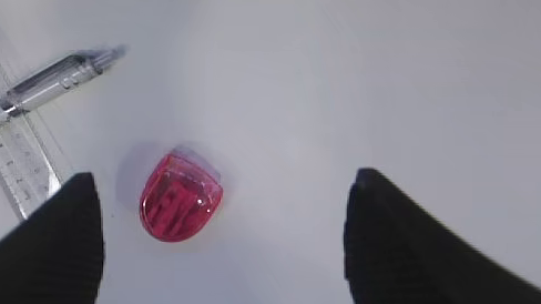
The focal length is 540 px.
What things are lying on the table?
A pen, a clear ruler and a pinkish-red sharpener.
Can I get the width of the pink sharpener at pixel (x=181, y=210)?
3.8 centimetres
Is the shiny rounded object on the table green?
No, the shiny rounded object is pinkish red.
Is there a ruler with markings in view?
Yes, a clear one.
